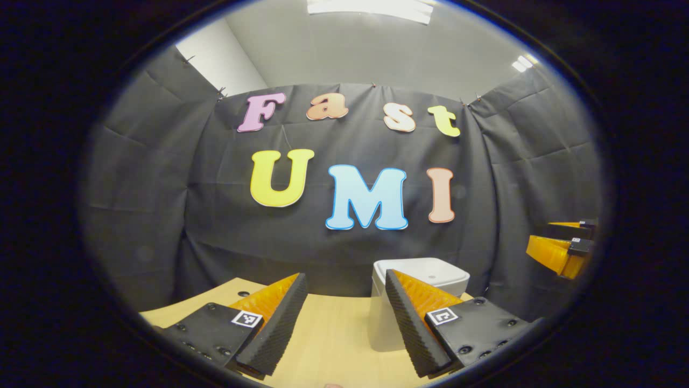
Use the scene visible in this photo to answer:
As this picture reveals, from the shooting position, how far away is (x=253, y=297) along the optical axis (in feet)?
0.307

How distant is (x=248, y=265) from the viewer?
0.782 meters

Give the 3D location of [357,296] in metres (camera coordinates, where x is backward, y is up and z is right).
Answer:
(-0.759, -0.577, 0.074)

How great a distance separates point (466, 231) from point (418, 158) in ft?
1.888

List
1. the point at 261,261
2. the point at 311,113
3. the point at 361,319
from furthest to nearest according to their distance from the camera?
1. the point at 311,113
2. the point at 261,261
3. the point at 361,319

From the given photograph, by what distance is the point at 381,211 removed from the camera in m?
0.834

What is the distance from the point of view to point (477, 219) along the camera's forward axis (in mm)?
819

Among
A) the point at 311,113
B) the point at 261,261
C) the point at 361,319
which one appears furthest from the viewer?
the point at 311,113

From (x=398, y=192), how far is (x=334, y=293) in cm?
68.3

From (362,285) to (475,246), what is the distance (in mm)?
718

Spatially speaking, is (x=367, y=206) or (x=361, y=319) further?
(x=367, y=206)

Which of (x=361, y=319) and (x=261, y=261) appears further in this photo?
(x=261, y=261)

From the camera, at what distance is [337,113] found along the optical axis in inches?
37.56

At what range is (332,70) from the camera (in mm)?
1804

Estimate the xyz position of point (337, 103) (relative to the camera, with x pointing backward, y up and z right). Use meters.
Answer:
(-0.966, 0.699, -0.036)

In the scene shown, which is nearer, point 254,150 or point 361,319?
point 361,319

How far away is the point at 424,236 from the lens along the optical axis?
2.707 ft

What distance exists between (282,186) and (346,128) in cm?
51.9

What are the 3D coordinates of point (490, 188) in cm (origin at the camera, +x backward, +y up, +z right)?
(-86.1, 7.5, 101.8)

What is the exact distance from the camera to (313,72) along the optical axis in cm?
184.9

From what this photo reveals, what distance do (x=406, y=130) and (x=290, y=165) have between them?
744mm

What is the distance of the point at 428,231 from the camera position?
0.832m

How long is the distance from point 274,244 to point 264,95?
1148 millimetres
